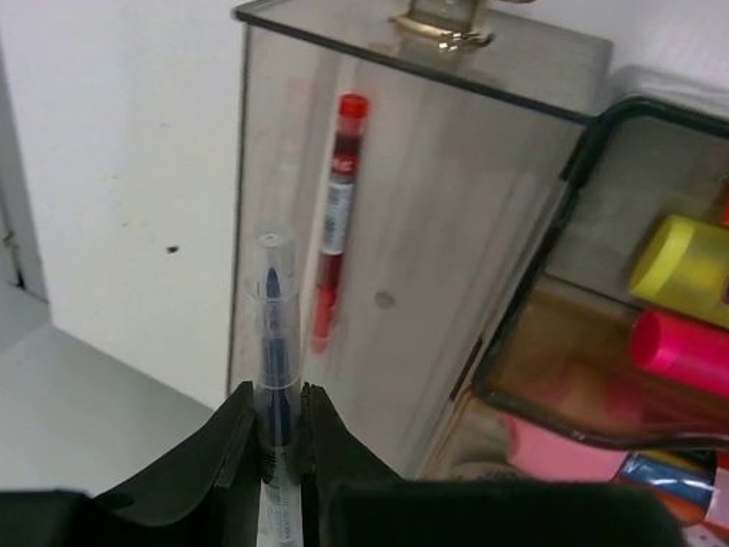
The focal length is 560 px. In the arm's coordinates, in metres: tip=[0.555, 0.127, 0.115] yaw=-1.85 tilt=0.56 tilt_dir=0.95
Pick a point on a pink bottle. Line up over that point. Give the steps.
Pink bottle: at (709, 359)
Where the gripper would land: (406, 243)
Gap right in the picture ≈ 0.098 m
Gap up in the picture ≈ 0.006 m (as if seen from straight overhead; perspective puts the point's pixel below the landing spot)
Picture right, in the arm's axes = (cos(yaw), sin(yaw)) = (cos(-1.85), sin(-1.85)) = (-0.276, -0.961)
Picture up, in the arm's axes = (-sin(yaw), cos(yaw)) = (0.961, -0.276)
Move = gap right * picture right + gap up * picture up = 0.098 * (-0.276, -0.961) + 0.006 * (0.961, -0.276) = (-0.021, -0.096) m
Target = tip + move = (0.555, 0.127) + (-0.021, -0.096) = (0.534, 0.031) m
Length of the move = sqrt((-0.021)^2 + (-0.096)^2) = 0.098 m
Lined up already (within 0.02 m)? 0.098 >= 0.02, so no
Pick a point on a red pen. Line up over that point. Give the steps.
Red pen: at (354, 106)
Where the gripper would land: (406, 243)
Gap right in the picture ≈ -0.021 m
Gap up in the picture ≈ 0.049 m
Picture right, in the arm's axes = (cos(yaw), sin(yaw)) = (cos(-1.85), sin(-1.85)) = (-0.276, -0.961)
Picture up, in the arm's axes = (-sin(yaw), cos(yaw)) = (0.961, -0.276)
Move = gap right * picture right + gap up * picture up = -0.021 * (-0.276, -0.961) + 0.049 * (0.961, -0.276) = (0.053, 0.007) m
Target = tip + move = (0.555, 0.127) + (0.053, 0.007) = (0.608, 0.134) m
Length of the move = sqrt(0.053^2 + 0.007^2) = 0.053 m
Lined up already (within 0.02 m)? 0.053 >= 0.02, so no
